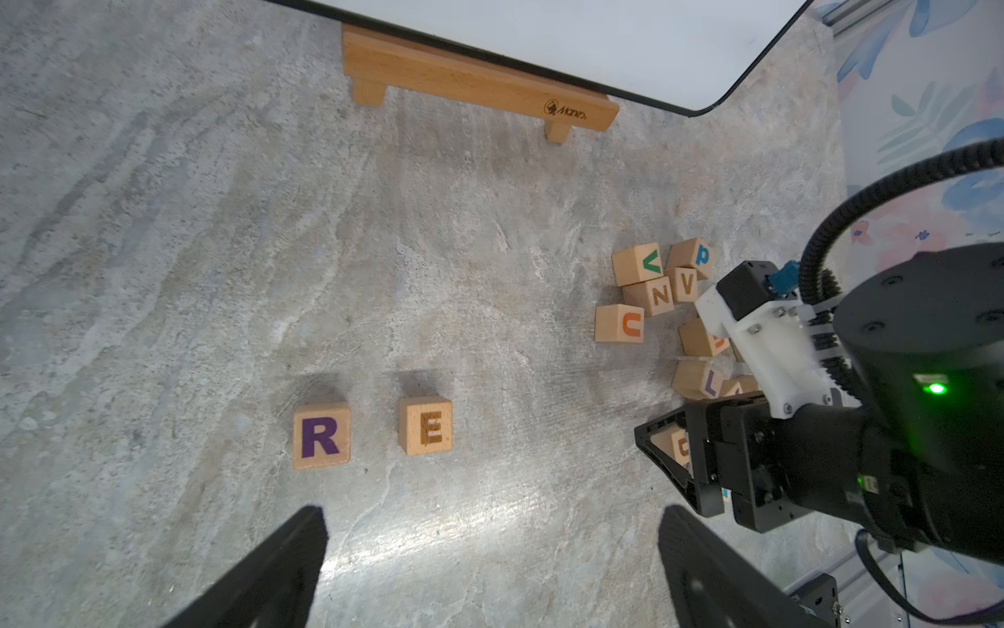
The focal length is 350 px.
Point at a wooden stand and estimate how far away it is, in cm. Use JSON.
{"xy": [385, 59], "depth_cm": 19.8}
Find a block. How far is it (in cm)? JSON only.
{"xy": [322, 422], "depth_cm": 19.8}
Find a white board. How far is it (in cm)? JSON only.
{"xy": [667, 53], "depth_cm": 25.6}
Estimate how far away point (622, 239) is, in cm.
33.9
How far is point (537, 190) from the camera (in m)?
0.301
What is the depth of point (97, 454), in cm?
18.0
